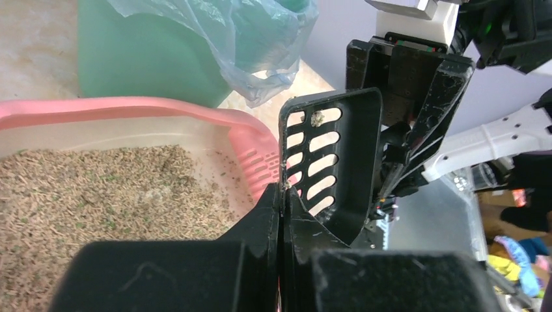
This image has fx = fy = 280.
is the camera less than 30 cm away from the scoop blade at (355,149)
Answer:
yes
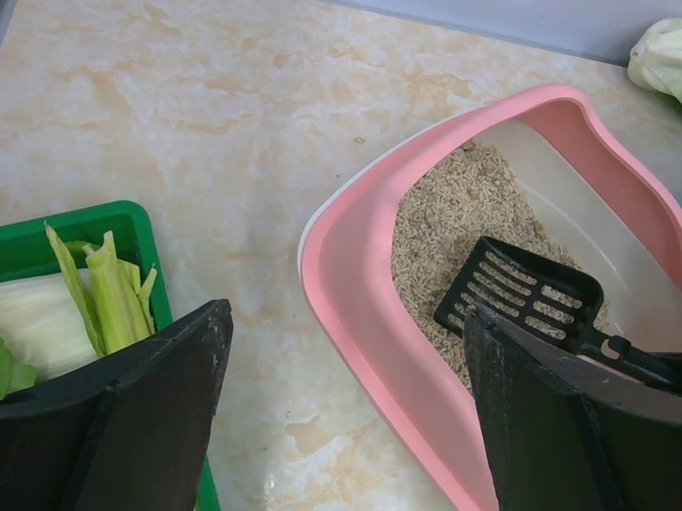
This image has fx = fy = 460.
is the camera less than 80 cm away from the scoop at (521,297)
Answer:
yes
